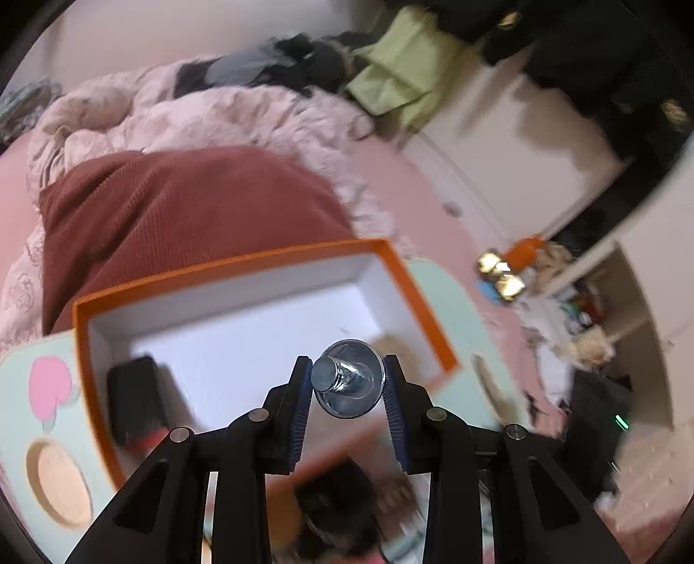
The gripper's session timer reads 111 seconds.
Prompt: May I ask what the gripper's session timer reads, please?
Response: The session timer reads 111 seconds.

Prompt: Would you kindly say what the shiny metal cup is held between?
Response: The two black gripper fingers

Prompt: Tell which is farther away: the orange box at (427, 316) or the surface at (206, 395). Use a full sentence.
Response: Of the orange box at (427, 316) and the surface at (206, 395), the camera is farther from the orange box at (427, 316).

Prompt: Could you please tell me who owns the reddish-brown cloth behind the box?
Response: I'm sorry, but I can't tell from the photo who owns the cloth.

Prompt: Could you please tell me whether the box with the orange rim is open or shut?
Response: The box is open at the top.

